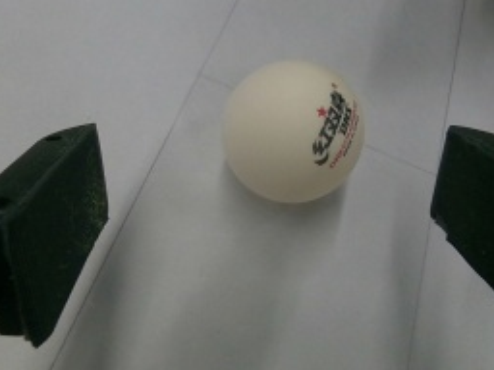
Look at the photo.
For my lab report, what is the width of the ping-pong ball at <292, 122> in centimetres?
Answer: 3.6 cm
